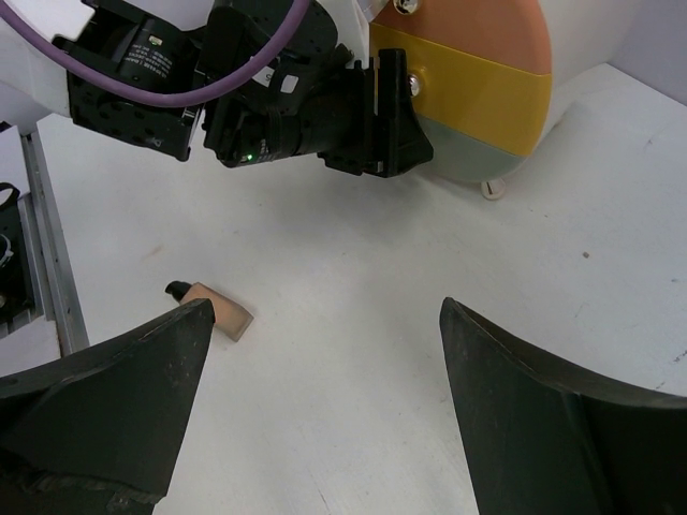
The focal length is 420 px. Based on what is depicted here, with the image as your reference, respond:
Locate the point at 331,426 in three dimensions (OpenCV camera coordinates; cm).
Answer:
(-1.1, 14.4, 37.1)

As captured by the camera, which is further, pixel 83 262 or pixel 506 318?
pixel 83 262

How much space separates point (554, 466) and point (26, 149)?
862 mm

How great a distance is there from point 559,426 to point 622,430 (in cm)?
1.6

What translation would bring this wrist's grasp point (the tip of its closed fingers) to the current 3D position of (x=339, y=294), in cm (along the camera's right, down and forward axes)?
(0.2, 1.5, 28.5)

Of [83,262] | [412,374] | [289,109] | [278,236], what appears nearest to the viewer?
[289,109]

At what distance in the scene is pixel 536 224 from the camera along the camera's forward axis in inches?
16.82

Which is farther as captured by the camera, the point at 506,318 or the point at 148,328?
the point at 506,318

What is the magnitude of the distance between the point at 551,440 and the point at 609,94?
550mm

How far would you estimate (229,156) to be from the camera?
296mm

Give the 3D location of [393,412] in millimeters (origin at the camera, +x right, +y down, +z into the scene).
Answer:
(43, 130, 367)

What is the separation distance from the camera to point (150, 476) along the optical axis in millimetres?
104

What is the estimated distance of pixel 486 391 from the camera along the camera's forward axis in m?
0.105

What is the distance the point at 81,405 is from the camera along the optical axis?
0.250 ft

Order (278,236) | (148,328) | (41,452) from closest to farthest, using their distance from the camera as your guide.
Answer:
(41,452), (148,328), (278,236)

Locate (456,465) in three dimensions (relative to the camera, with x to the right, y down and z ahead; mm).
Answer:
(91, 162, 337)

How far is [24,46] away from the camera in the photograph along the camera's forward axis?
0.239m

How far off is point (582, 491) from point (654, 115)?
54.1 centimetres

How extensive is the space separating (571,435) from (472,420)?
5.2 cm

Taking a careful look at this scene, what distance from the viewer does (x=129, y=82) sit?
0.790 feet

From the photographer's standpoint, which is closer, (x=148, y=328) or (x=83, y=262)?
(x=148, y=328)

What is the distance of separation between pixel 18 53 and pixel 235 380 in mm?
302

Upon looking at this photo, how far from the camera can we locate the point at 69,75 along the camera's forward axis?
0.804 ft

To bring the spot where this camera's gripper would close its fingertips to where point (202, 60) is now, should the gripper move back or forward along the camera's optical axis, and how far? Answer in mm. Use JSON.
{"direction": "forward", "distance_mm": 98}

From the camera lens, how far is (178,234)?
519mm

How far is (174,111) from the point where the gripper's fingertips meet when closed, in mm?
180

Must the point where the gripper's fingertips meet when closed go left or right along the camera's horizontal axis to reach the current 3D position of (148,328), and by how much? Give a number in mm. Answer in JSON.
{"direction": "left", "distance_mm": 46}
